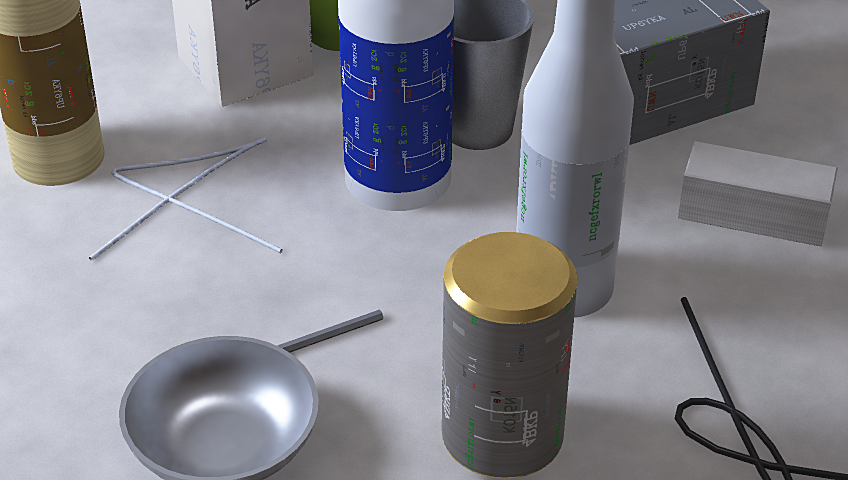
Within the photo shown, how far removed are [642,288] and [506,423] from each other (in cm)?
18.2

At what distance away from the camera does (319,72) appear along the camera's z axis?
112.6cm

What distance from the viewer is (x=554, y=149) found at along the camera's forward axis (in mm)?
860

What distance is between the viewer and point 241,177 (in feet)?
3.401

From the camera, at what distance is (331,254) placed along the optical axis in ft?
3.214

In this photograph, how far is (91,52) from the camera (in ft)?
3.753

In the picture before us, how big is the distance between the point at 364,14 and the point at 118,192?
8.53 inches

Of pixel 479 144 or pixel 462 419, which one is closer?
pixel 462 419

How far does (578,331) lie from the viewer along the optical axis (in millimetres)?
929

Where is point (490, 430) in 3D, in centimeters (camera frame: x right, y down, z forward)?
(3.4, 9.7, 81.7)

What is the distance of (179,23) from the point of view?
1.111 meters

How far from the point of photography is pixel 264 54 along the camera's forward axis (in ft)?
3.566

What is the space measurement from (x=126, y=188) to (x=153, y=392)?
0.203 m

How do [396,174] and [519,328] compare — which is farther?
[396,174]

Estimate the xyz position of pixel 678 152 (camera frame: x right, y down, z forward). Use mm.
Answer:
(169, -58, 1057)

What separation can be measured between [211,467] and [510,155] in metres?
0.322

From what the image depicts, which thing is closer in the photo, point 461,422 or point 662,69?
point 461,422
